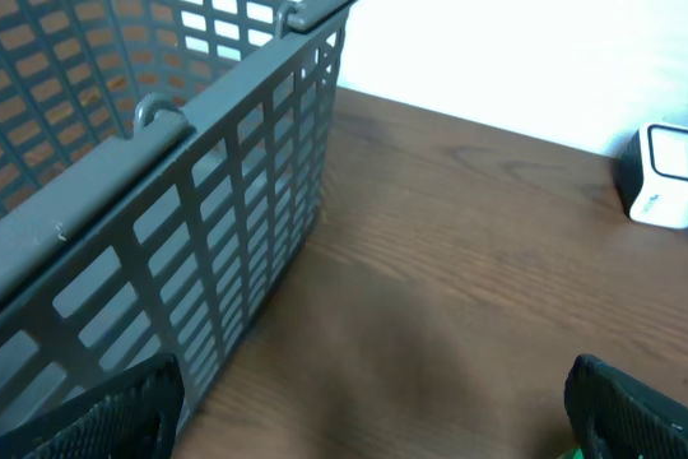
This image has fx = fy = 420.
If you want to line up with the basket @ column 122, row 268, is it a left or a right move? Left
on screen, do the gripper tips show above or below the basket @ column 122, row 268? Below
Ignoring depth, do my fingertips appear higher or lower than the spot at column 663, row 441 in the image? Higher
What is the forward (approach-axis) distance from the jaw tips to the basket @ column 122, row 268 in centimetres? 5.8 cm
